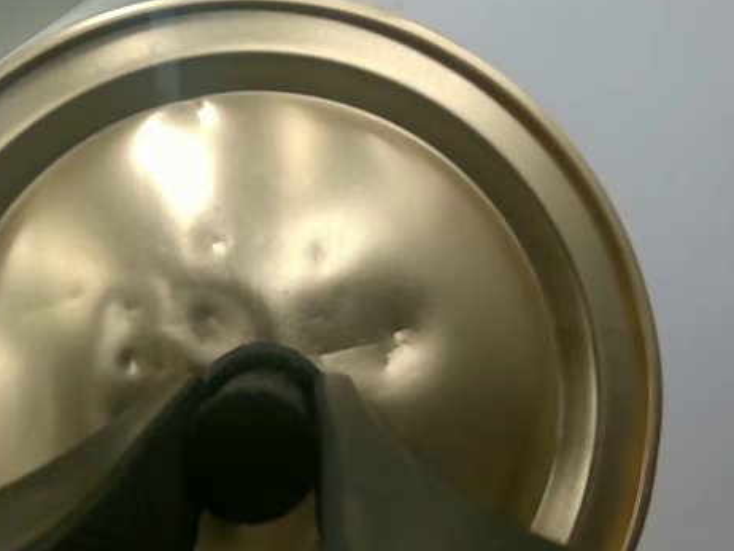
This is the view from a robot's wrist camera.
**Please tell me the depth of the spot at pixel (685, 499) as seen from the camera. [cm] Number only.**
39.6

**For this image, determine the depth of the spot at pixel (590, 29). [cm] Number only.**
40.0

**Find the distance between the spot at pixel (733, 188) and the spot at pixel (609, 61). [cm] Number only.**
11.1

